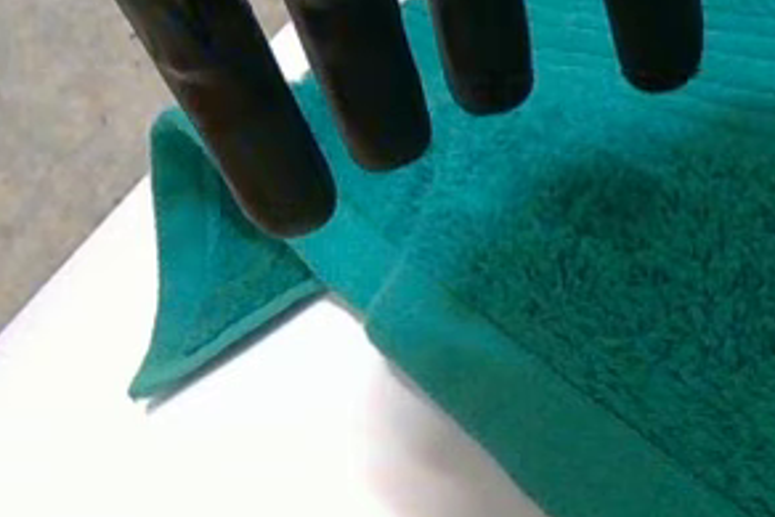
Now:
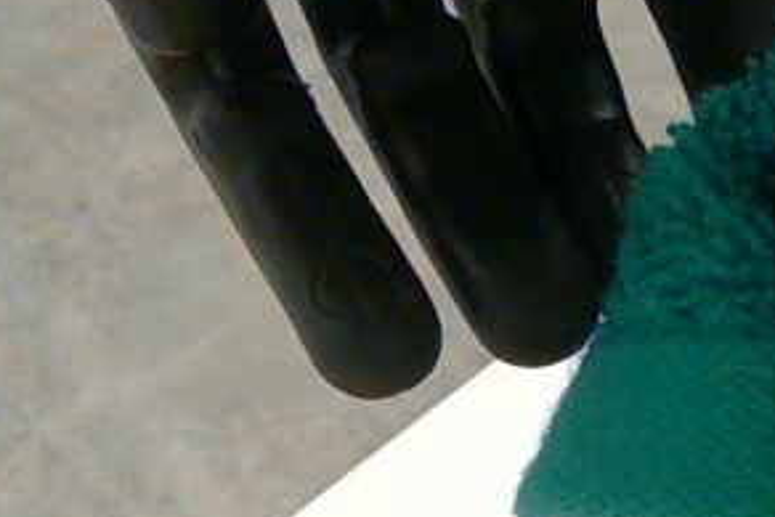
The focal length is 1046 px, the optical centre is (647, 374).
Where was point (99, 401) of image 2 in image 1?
out of view
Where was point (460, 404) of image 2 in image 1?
[68, 270]
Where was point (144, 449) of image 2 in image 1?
out of view
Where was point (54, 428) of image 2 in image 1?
out of view
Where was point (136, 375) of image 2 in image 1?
out of view
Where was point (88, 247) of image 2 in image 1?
out of view
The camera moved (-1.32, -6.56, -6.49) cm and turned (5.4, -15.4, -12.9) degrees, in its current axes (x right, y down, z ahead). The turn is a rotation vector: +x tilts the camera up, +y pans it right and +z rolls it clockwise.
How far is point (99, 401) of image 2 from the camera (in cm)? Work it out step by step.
In image 1: out of view, so can't triangulate
Depth ~ 61.6 cm
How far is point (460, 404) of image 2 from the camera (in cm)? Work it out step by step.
In image 1: (68, 270)
Lens distortion: small
With the camera's turn undone = (68, 270) rotated by (-5.4, 15.4, 12.9) degrees = (418, 290)
Shift in y = 290 - 404 = -114 px
Pixels from centre = 290 - 374 = -84 px
Depth = (focal length * move down - pixels from centre * move ahead) / shift = (1046 * (-6.56) - (-84) * (-6.49)) / (-114) = (-6861.76 - 545.16) / (-114) = -7406.92 / (-114) = 65.0 cm
